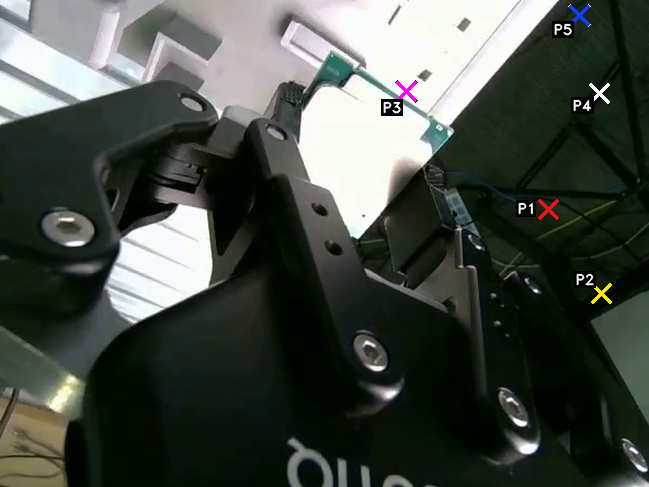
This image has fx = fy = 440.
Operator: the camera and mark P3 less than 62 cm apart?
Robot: Yep
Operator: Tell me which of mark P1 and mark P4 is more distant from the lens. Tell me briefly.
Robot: The more distant is mark P1.
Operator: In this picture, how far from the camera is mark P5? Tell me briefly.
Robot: The depth is 98.0 cm.
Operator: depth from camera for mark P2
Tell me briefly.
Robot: I'd say 123.2 cm.
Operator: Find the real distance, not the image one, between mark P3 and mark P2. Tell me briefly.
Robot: The distance is about 119.3 cm.
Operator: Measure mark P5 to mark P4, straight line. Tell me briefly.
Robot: Around 21.2 cm, point to point.
